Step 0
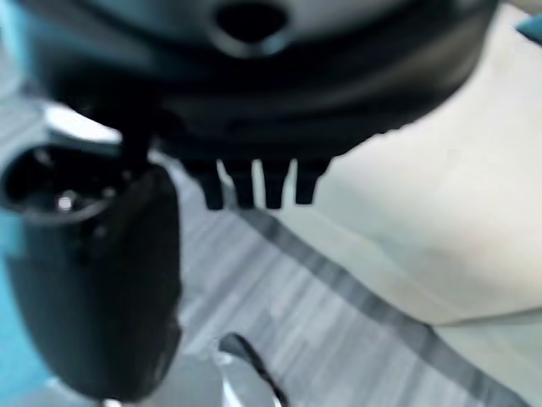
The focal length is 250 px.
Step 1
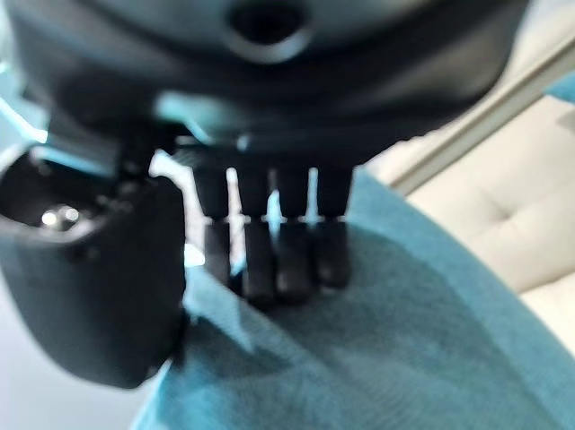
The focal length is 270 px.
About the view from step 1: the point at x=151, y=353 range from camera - 3 inches
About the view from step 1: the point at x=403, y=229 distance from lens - 5 inches
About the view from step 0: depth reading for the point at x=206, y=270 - 24 inches
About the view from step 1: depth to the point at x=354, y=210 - 6 inches
